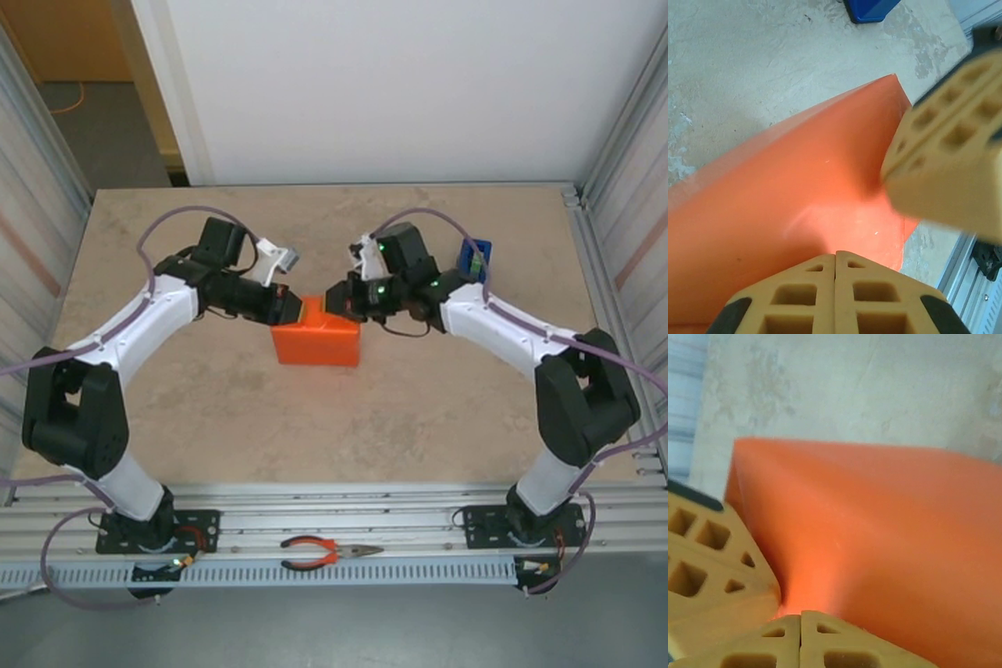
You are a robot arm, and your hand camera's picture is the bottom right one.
[request] depth of pixel 982,561
Answer in centimetres. Tell me briefly.
[reply] 7.7 centimeters.
[request] Pixel 751,590 nearer to the lens than the paper located at 939,548?
[reply] No
[request] How far away from the viewer does pixel 669,411 sit? Answer in centimetres. Tell me briefly.
[reply] About 59.4 centimeters from the camera.
[request] Roughly how far is pixel 692,495 from the paper located at 939,548 in the actual scene? Answer in centimetres. Tell me briefly.
[reply] 8.6 centimeters or so.
